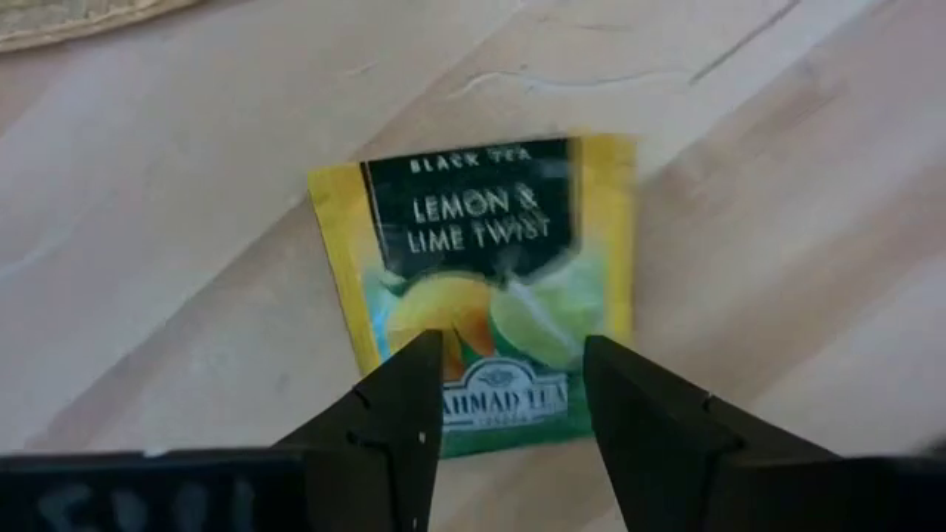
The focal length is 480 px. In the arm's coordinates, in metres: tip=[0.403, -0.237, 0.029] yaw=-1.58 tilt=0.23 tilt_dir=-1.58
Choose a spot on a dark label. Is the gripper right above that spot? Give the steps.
Dark label: at (470, 206)
Where the gripper would land: (521, 354)
Gap right in the image ≈ -0.010 m
Gap up in the image ≈ 0.034 m
Image right, in the arm's axes = (cos(yaw), sin(yaw)) = (cos(-1.58), sin(-1.58)) = (-0.009, -1.000)
Image up, in the arm's axes = (-sin(yaw), cos(yaw)) = (1.000, -0.009)
Move = gap right × image right + gap up × image up = -0.010 × (-0.009, -1.000) + 0.034 × (1.000, -0.009) = (0.034, 0.010) m
Goal = tip + move = (0.403, -0.237) + (0.034, 0.010) = (0.437, -0.227) m
Distance to move = √(0.034² + 0.010²) = 0.035 m
Lined up (within 0.02 m)? 0.035 ≥ 0.02, so no
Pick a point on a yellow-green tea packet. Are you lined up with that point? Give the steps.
Yellow-green tea packet: at (478, 234)
Where the gripper would land: (521, 354)
Gap right in the image ≈ -0.009 m
Gap up in the image ≈ 0.028 m
Image right, in the arm's axes = (cos(yaw), sin(yaw)) = (cos(-1.58), sin(-1.58)) = (-0.009, -1.000)
Image up, in the arm's axes = (-sin(yaw), cos(yaw)) = (1.000, -0.009)
Move = gap right × image right + gap up × image up = -0.009 × (-0.009, -1.000) + 0.028 × (1.000, -0.009) = (0.028, 0.009) m
Goal = tip + move = (0.403, -0.237) + (0.028, 0.009) = (0.431, -0.228) m
Distance to move = √(0.028² + 0.009²) = 0.029 m
Lined up (within 0.02 m)? 0.029 ≥ 0.02, so no
